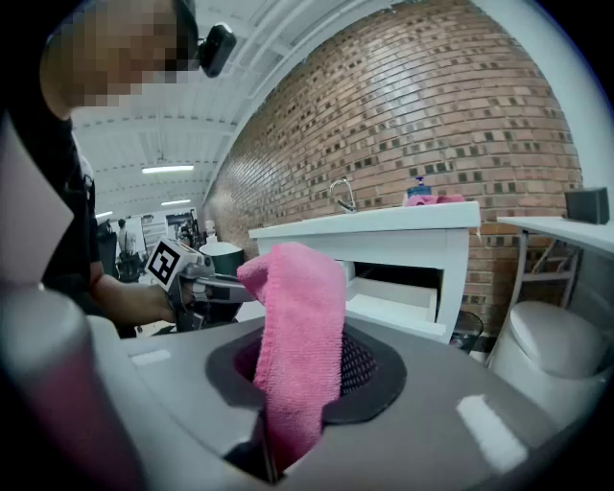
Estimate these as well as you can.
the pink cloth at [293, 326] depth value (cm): 7.7
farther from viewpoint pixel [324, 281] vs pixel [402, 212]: pixel [402, 212]
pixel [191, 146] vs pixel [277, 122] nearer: pixel [277, 122]
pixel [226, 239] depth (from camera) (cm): 334.2
